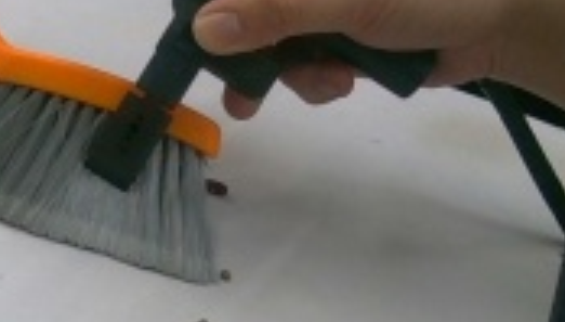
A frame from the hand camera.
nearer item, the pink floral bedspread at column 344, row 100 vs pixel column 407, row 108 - can't see any pink floral bedspread
